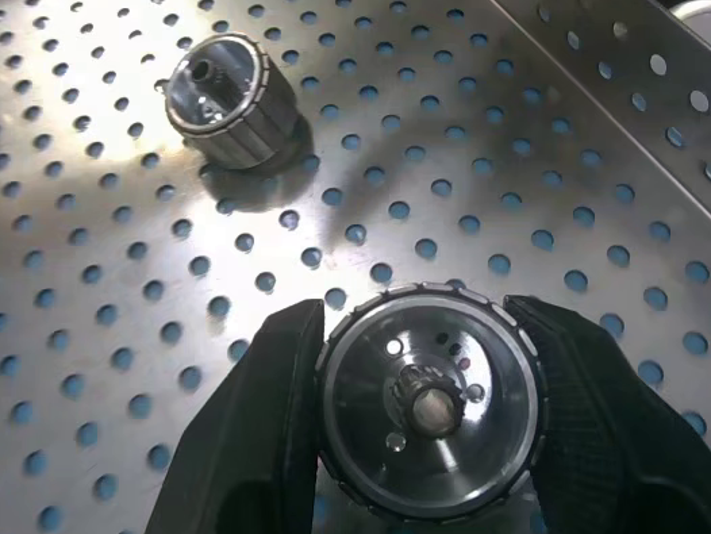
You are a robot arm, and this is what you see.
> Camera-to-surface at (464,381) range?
About 8.8 centimeters
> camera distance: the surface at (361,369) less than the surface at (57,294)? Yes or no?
Yes
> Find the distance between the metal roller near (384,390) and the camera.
About 8.9 centimeters
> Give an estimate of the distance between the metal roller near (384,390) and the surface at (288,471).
About 2.9 centimeters
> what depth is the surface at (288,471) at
About 6.4 centimeters
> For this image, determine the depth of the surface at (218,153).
About 15.6 centimeters
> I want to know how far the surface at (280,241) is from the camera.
About 15.4 centimeters
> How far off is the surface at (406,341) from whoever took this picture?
About 9.1 centimeters
